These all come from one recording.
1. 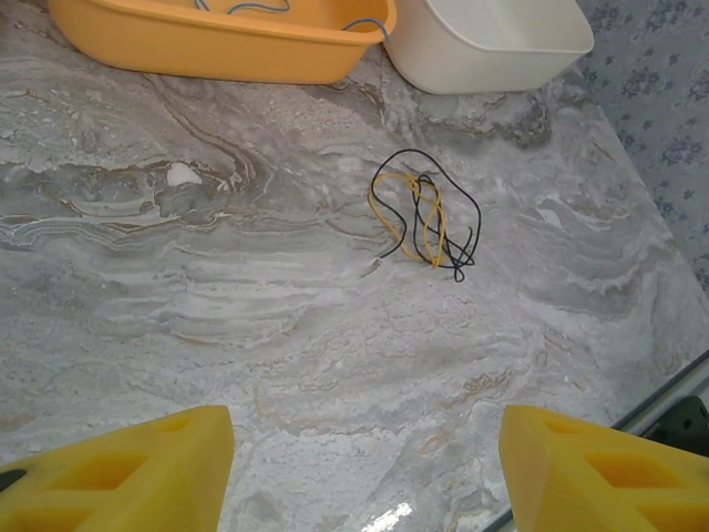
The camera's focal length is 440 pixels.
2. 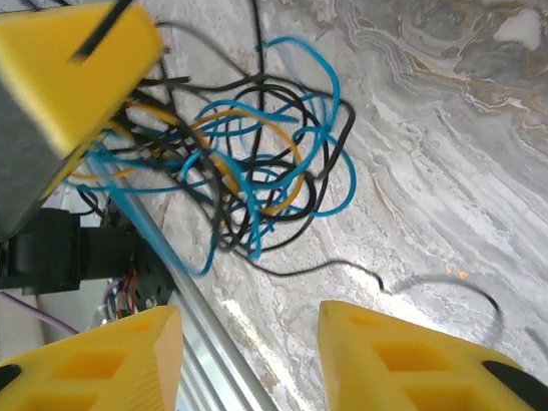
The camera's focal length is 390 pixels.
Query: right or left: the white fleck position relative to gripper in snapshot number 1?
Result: Left
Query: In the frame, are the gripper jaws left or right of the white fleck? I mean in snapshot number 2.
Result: Left
